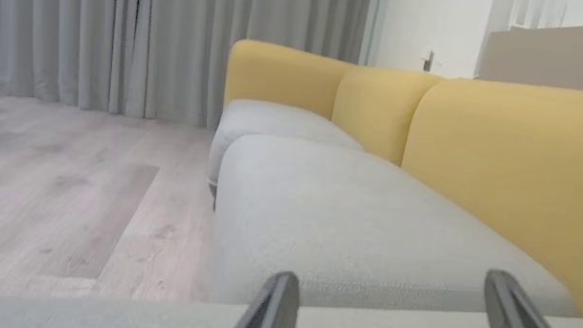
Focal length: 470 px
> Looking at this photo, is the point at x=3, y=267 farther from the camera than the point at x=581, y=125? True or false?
True
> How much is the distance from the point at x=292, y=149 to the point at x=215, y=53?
Around 2.42 m
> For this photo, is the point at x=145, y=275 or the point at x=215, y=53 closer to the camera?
The point at x=145, y=275
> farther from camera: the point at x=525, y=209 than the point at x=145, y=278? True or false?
False
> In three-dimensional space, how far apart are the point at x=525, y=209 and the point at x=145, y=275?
Around 0.94 m
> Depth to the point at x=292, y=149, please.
Around 1.37 m
